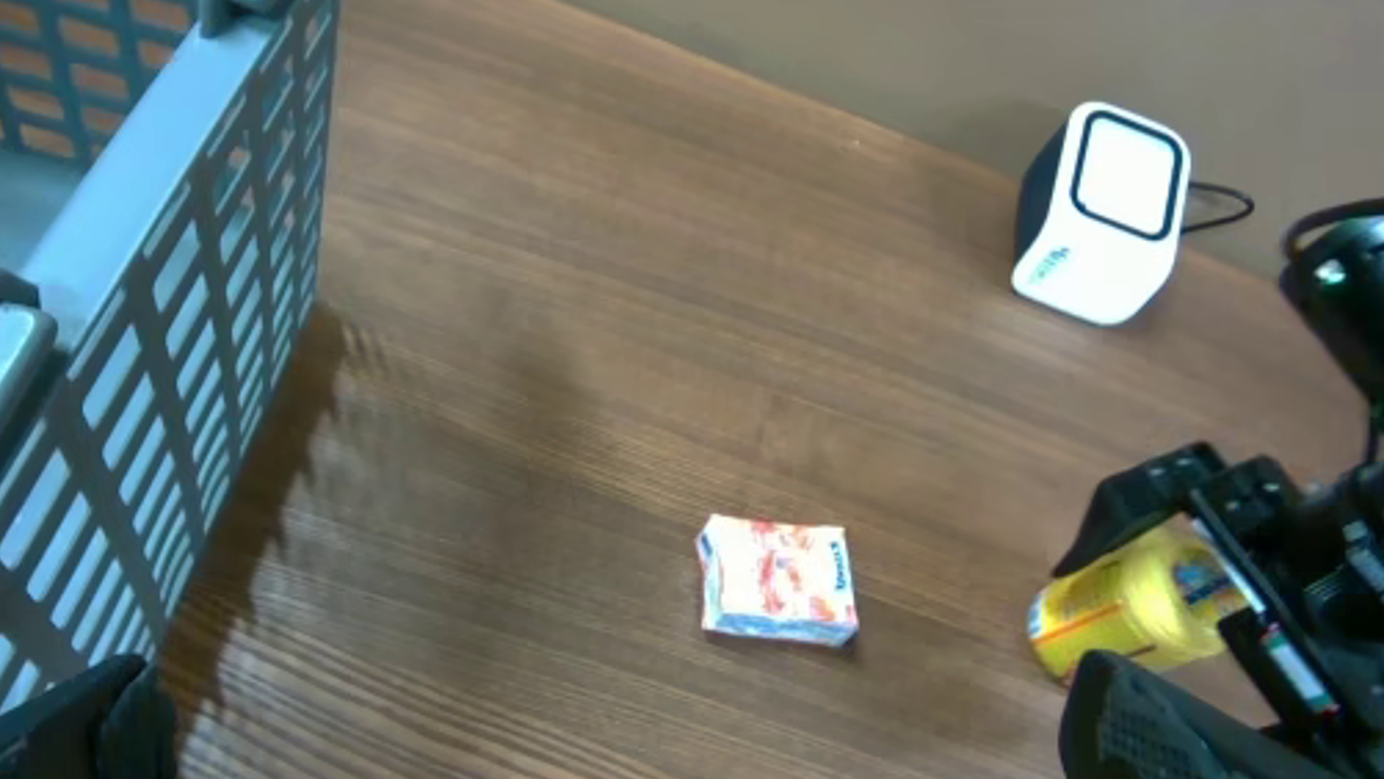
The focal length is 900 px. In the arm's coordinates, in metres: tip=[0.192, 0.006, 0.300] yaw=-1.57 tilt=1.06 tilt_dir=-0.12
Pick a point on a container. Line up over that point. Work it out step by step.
Container: at (1128, 609)
Going straight down, the gripper lands: below the picture
Gap right in the picture: about 0.279 m
Gap up in the picture: about 0.112 m
Picture right, in the arm's axes = (cos(yaw), sin(yaw)) = (cos(-1.57), sin(-1.57)) = (0.001, -1.000)
Picture up, in the arm's axes = (-sin(yaw), cos(yaw)) = (1.000, 0.001)
Move = gap right * picture right + gap up * picture up = 0.279 * (0.001, -1.000) + 0.112 * (1.000, 0.001) = (0.112, -0.279) m
Goal = tip + move = (0.192, 0.006) + (0.112, -0.279) = (0.304, -0.273) m
Distance to move = sqrt(0.112^2 + (-0.279)^2) = 0.301 m
Already lined up (within 0.02 m)? 0.301 >= 0.02, so no
